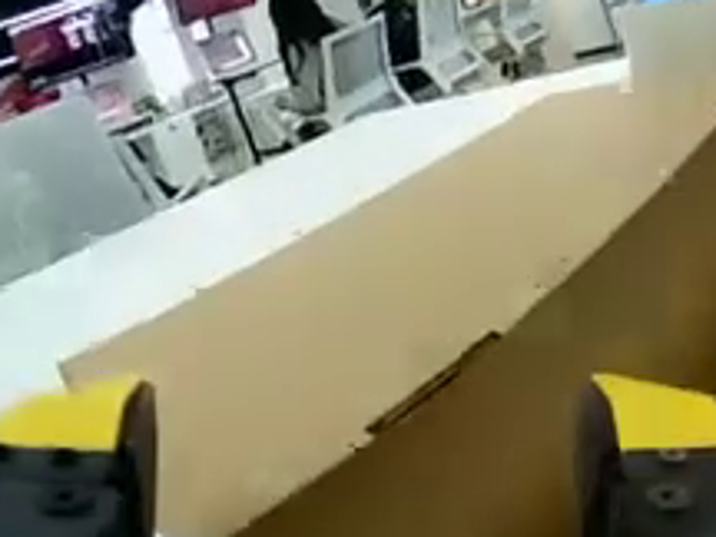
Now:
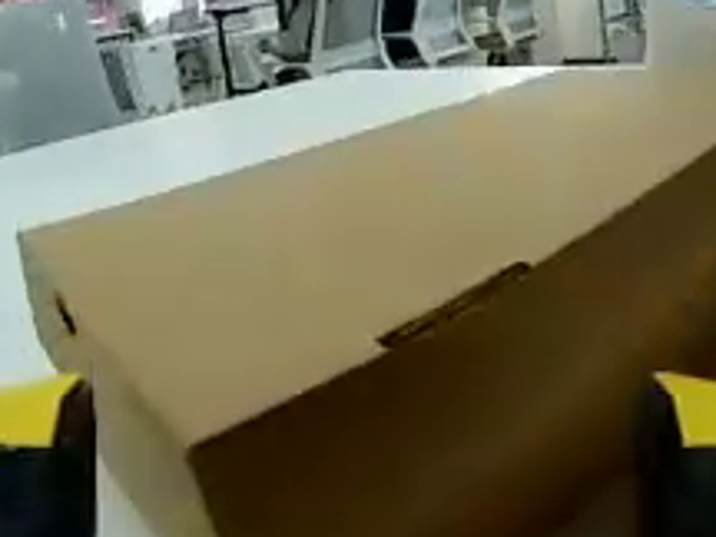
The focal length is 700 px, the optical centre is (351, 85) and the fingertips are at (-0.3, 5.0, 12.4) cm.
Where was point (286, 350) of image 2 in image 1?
[313, 429]
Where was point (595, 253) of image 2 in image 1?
[579, 294]
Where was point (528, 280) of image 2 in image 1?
[504, 344]
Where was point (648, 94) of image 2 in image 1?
[632, 105]
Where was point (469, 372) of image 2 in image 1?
[471, 428]
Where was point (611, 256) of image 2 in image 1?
[601, 290]
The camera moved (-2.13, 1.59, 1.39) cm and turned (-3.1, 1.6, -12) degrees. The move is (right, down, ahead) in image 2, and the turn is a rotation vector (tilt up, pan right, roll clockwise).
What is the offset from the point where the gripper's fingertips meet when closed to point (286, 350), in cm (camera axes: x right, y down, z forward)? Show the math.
Same point in image 1: (313, 429)
Lens distortion: too large to triangulate
Depth ≈ 12.4 cm
Right of the camera ≈ -1.2 cm
Down from the camera ≈ 4.9 cm
From the fingertips = (right, down, depth) - fingertips = (-1.2, 4.9, 12.4) - (-0.3, 5.0, 12.4) = (-0.9, -0.1, 0.0) cm
Between the fingers? yes
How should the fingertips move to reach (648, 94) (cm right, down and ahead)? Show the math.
Same point in image 1: (632, 105)
Lens distortion: too large to triangulate
Depth ≈ 27.4 cm
Right of the camera ≈ 12.4 cm
Down from the camera ≈ 0.4 cm
From the fingertips = (right, down, depth) - fingertips = (12.4, 0.4, 27.4) - (-0.3, 5.0, 12.4) = (12.7, -4.6, 15.0) cm
Between the fingers? no
